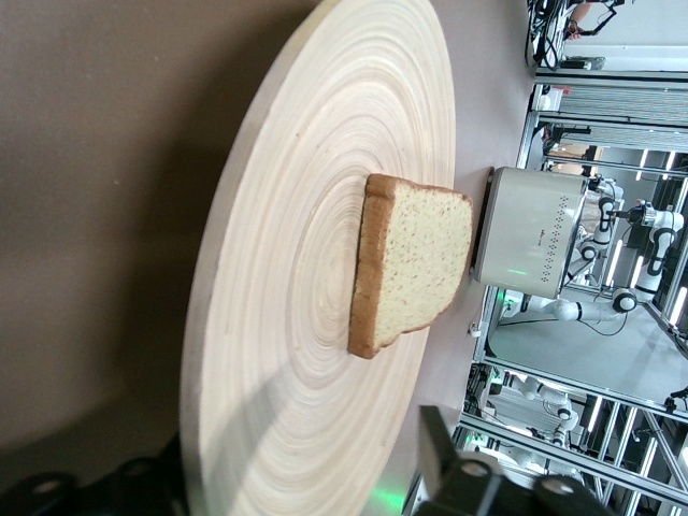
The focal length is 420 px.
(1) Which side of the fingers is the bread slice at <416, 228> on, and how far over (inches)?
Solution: 2.2 inches right
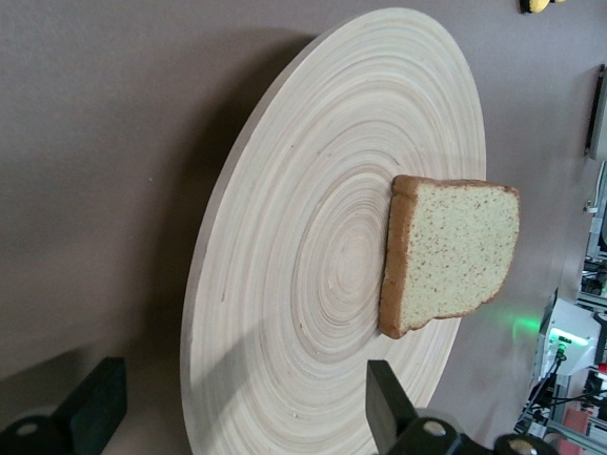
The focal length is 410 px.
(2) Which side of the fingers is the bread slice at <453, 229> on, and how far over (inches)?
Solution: 5.6 inches right
